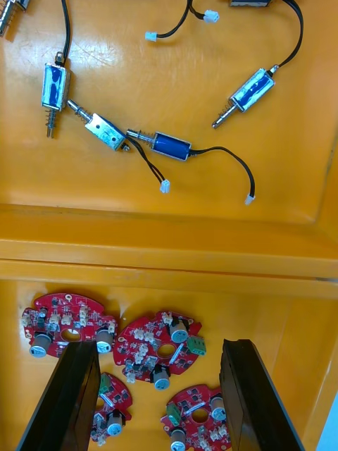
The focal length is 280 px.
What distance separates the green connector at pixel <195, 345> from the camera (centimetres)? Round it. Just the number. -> 27
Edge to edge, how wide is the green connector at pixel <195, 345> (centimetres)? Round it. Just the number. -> 2
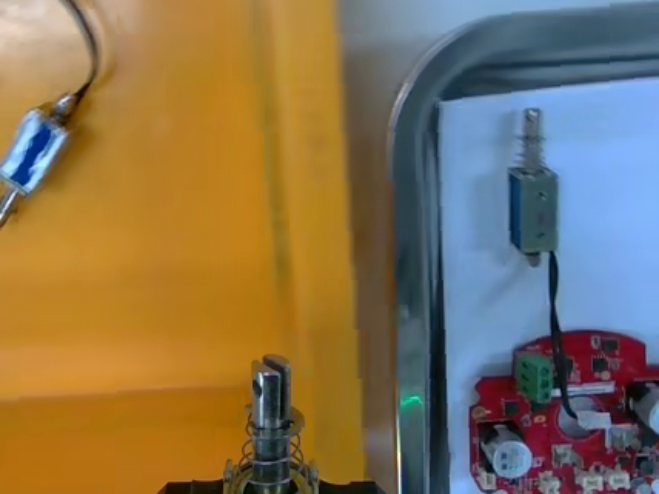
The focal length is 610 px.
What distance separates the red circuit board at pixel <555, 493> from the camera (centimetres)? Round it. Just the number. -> 25
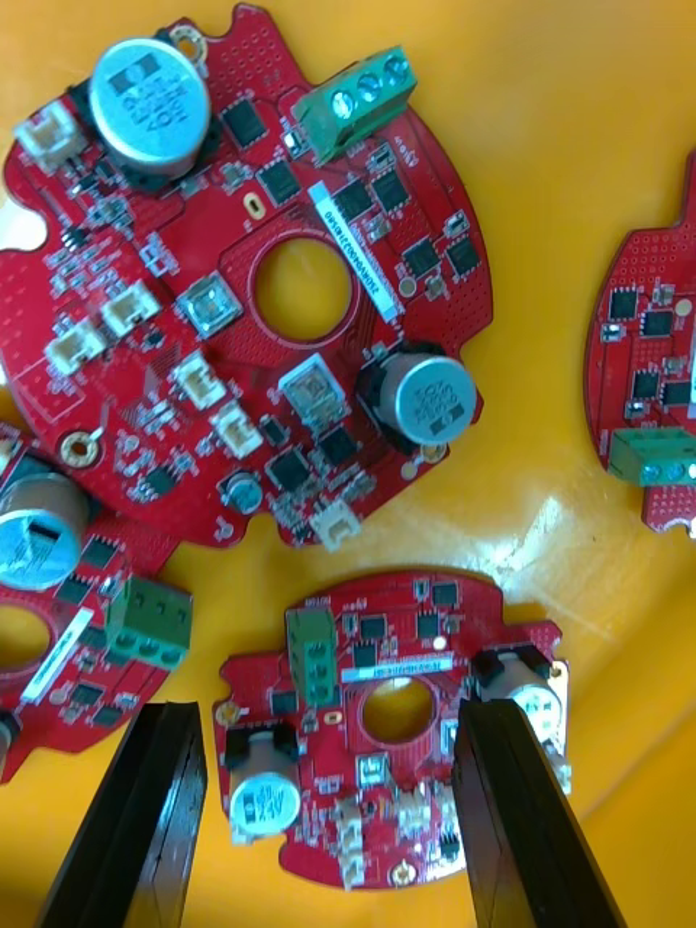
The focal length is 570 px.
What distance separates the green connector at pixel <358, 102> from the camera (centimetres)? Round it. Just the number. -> 9
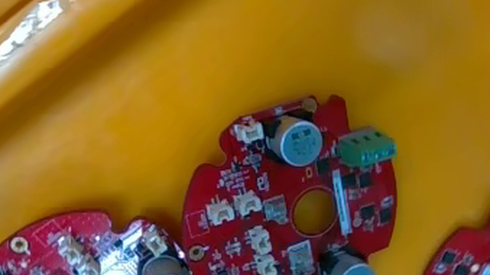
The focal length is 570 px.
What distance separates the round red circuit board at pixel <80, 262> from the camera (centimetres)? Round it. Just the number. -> 21
